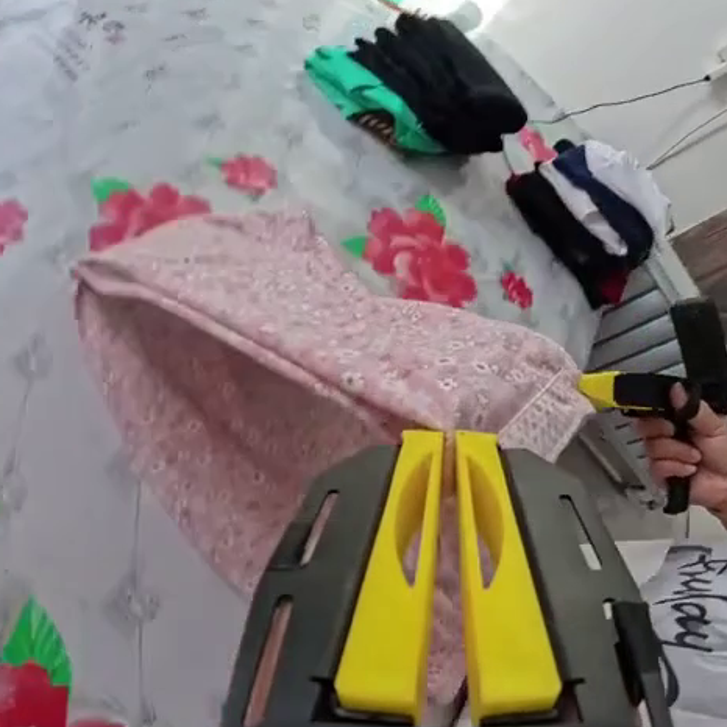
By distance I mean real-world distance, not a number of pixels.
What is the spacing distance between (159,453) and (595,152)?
1.02 m

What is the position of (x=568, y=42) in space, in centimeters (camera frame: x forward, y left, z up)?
(131.3, -68.5, 125.5)

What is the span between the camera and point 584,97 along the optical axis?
1.40m

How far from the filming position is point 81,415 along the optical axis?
1.258ft

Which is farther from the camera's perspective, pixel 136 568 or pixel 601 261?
pixel 601 261

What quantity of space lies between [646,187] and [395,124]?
586 millimetres

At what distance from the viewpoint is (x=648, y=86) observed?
4.020 ft

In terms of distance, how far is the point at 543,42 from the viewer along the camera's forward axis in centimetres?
136.9

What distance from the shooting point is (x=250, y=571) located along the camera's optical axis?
0.38 m

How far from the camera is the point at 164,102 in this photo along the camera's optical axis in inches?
23.77

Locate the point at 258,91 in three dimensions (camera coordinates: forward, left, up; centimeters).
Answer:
(72.0, 20.8, 48.9)

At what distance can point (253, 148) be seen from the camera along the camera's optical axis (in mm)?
649

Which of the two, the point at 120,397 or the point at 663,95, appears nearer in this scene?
the point at 120,397

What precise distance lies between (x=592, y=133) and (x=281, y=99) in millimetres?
1316

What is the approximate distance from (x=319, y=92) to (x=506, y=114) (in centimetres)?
38.4

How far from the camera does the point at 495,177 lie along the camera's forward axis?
1026 mm

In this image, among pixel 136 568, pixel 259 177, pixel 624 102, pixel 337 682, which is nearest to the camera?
pixel 337 682
